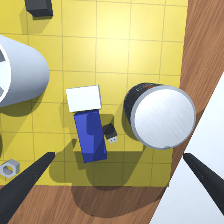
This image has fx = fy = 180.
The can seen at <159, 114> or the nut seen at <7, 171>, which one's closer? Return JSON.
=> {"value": "can"}
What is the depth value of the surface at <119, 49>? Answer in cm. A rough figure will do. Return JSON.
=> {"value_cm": 28}
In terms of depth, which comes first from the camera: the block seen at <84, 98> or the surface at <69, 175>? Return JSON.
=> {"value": "block seen at <84, 98>"}
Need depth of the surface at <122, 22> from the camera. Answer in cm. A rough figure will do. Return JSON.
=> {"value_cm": 28}
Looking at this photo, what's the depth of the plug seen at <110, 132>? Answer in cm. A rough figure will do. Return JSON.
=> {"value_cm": 30}
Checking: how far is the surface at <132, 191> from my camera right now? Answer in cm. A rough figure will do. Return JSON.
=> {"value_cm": 33}
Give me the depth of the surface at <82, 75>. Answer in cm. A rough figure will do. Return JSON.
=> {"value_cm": 29}
